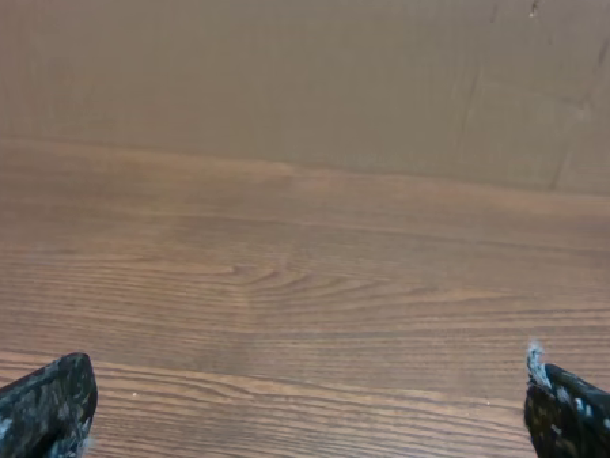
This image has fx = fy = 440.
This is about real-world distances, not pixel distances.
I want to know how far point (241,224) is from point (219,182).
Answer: About 108 millimeters.
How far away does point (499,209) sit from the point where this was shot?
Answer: About 542 millimeters.
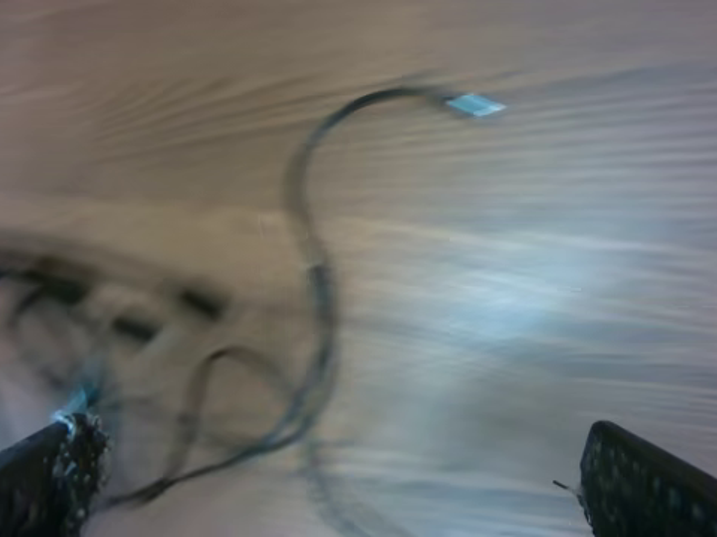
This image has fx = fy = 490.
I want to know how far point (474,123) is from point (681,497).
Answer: About 320 millimeters.
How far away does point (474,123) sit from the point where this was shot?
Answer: About 355 millimeters.
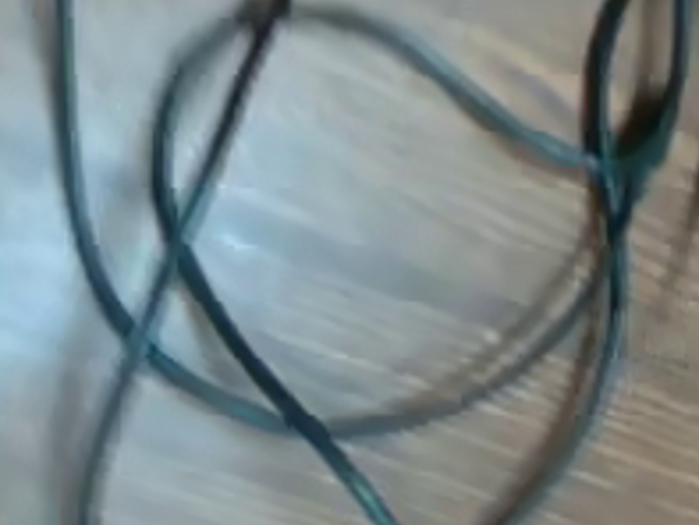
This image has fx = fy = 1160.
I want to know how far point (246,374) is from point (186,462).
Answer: About 28 millimeters.
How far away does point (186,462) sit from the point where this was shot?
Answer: About 300 millimeters.
